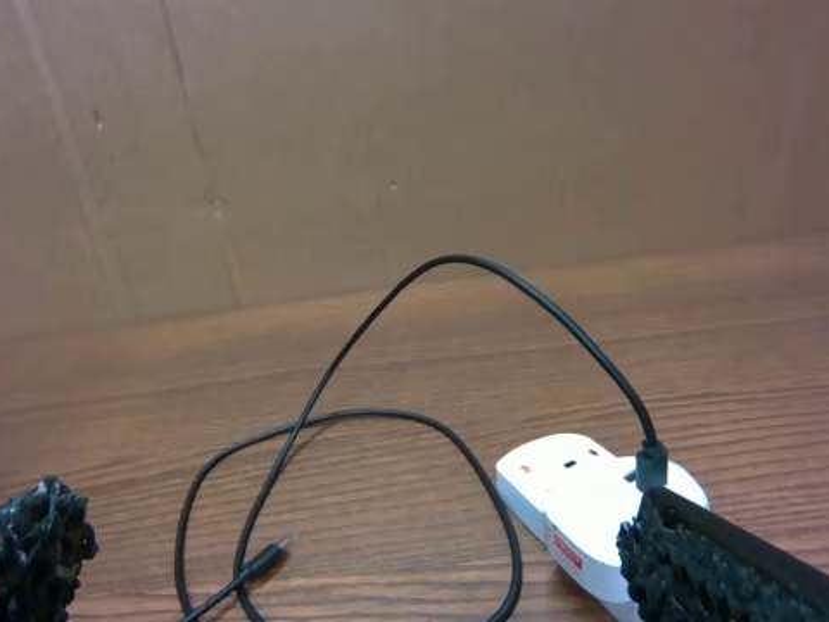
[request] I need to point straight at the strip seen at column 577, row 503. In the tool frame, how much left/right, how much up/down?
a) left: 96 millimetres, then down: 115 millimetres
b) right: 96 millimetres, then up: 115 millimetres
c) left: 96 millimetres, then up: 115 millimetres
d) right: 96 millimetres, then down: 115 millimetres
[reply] d
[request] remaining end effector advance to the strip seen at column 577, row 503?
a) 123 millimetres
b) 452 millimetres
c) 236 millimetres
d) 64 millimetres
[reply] a
